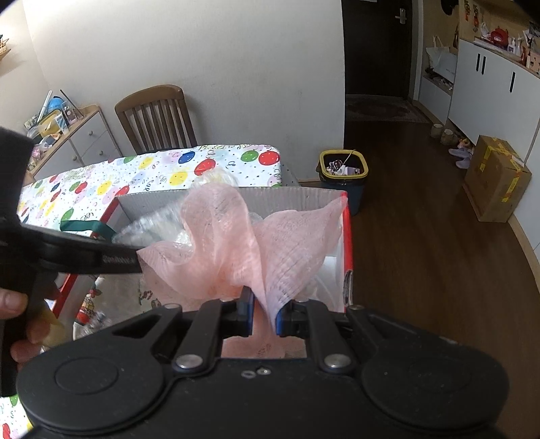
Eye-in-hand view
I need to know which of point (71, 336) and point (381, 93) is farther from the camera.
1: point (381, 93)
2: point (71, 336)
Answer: 1: point (381, 93)
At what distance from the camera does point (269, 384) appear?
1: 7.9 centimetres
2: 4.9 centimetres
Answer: 2: 4.9 centimetres
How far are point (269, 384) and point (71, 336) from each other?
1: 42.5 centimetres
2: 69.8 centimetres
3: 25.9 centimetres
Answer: 3: 25.9 centimetres
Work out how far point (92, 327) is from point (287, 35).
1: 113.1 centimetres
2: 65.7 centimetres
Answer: 1: 113.1 centimetres
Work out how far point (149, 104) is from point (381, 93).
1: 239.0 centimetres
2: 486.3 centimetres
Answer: 1: 239.0 centimetres
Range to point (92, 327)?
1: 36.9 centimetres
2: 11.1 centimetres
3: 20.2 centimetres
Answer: 3: 20.2 centimetres
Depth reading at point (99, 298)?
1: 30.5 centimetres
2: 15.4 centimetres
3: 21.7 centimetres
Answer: 3: 21.7 centimetres
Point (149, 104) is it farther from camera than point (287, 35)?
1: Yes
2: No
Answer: 1: Yes
